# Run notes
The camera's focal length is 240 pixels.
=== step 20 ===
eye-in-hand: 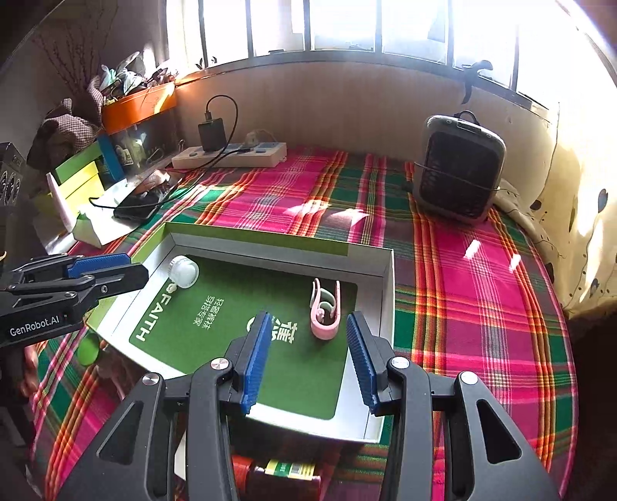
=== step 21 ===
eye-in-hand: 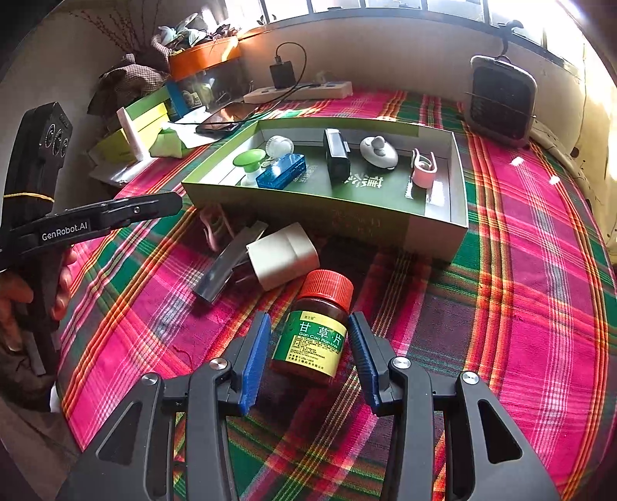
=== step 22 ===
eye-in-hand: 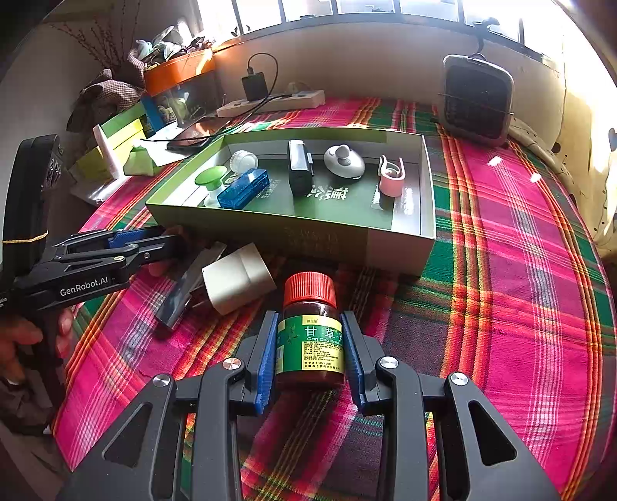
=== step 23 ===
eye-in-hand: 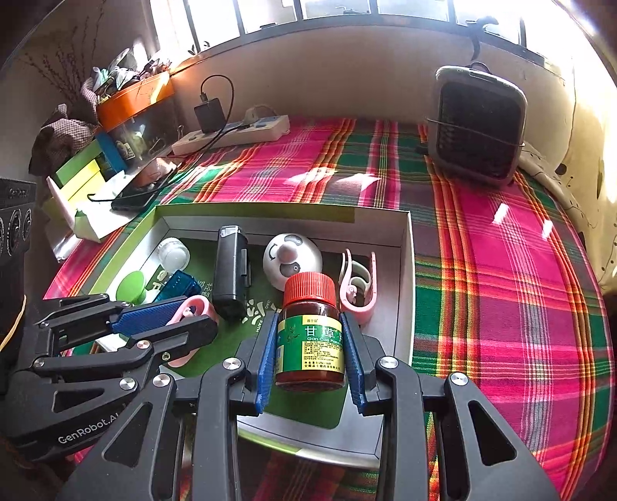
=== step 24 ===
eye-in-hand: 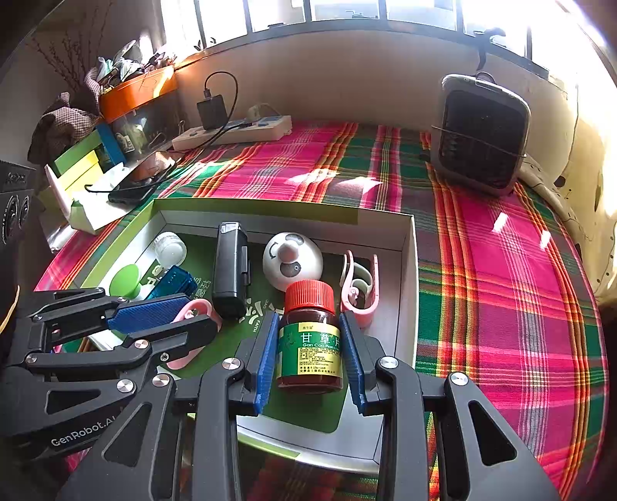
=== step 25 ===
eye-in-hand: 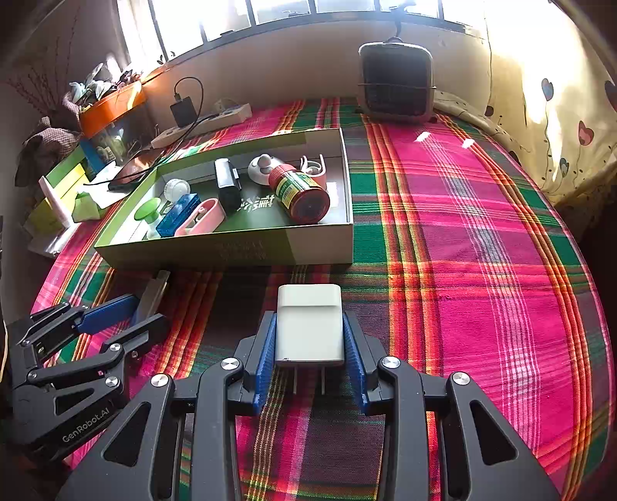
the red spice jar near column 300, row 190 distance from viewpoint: 6.2 in
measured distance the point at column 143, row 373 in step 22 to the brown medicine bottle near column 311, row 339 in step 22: 4.9 in
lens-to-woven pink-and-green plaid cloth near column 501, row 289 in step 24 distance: 5.4 in
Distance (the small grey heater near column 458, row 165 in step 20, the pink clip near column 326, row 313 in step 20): 9.2 in
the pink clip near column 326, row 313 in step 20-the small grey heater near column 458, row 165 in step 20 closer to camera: the pink clip
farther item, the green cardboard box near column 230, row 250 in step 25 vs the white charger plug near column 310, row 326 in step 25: the green cardboard box
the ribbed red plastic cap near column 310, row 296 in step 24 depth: 4.6 in
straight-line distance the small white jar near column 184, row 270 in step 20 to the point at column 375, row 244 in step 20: 7.7 in
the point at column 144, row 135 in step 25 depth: 20.8 in
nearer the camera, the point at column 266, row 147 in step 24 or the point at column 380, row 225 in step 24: the point at column 380, row 225 in step 24
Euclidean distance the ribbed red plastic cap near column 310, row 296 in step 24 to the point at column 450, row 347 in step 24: 3.7 in
